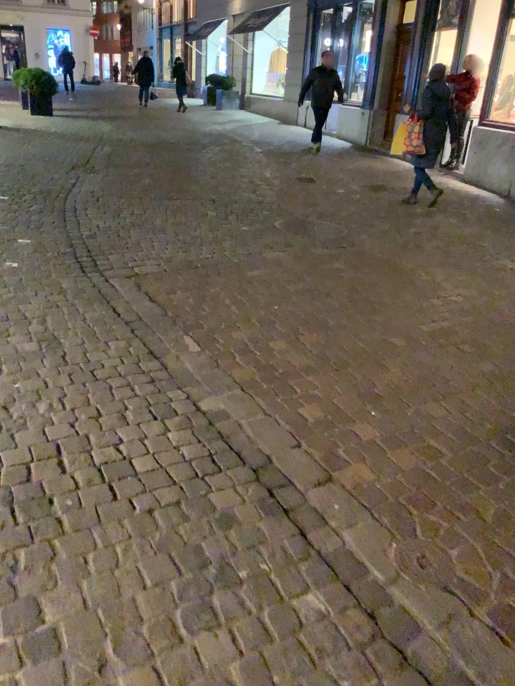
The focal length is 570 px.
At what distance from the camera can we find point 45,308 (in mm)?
3258

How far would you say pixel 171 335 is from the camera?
3.07m

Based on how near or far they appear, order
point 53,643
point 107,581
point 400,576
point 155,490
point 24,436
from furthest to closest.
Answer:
point 24,436, point 155,490, point 400,576, point 107,581, point 53,643

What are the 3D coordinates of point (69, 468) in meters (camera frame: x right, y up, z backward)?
(-0.65, -0.47, -2.00)

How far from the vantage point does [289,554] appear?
5.69 ft

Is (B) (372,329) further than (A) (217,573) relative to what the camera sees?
Yes

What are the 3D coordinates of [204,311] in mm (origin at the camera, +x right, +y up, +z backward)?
(-314, 147, -3402)

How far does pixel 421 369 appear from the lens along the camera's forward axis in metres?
2.89

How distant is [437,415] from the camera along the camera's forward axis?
250cm

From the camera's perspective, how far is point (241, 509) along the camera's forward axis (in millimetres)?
1896

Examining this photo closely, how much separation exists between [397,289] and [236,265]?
1170mm

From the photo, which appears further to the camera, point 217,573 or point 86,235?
point 86,235

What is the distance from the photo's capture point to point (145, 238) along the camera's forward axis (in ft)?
15.3

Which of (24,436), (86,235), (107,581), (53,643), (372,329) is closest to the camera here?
(53,643)

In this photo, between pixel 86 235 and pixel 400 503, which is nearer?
pixel 400 503

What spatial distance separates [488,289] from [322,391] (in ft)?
7.05

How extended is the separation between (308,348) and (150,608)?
174cm

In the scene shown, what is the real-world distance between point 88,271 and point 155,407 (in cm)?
181

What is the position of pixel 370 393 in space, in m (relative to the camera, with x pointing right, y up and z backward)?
(0.53, -0.27, -2.63)

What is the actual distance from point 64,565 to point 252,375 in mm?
1318

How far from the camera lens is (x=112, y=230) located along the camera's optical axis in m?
4.80

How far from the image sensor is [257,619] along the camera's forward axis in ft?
4.98

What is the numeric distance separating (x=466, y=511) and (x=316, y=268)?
2.59 metres
